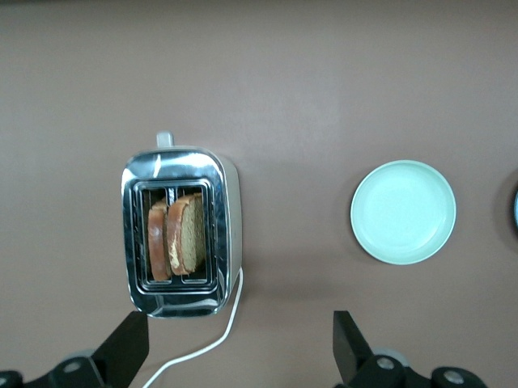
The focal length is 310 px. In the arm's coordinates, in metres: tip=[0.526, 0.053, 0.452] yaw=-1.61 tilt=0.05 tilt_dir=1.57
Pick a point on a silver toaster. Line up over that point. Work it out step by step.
Silver toaster: at (227, 195)
Spot straight below the gripper: (268, 207)
Gap right in the image ≈ -0.054 m
Gap up in the image ≈ 0.039 m
Image right, in the arm's axes = (cos(yaw), sin(yaw)) = (cos(-1.61), sin(-1.61)) = (-0.039, -0.999)
Image up, in the arm's axes = (-sin(yaw), cos(yaw)) = (0.999, -0.039)
Move = gap right * image right + gap up * image up = -0.054 * (-0.039, -0.999) + 0.039 * (0.999, -0.039) = (0.041, 0.052) m
New position = tip + move = (0.526, 0.053) + (0.041, 0.052) = (0.567, 0.105) m
Distance to move = sqrt(0.041^2 + 0.052^2) = 0.066 m
Already lined up (within 0.02 m)? 0.066 >= 0.02, so no
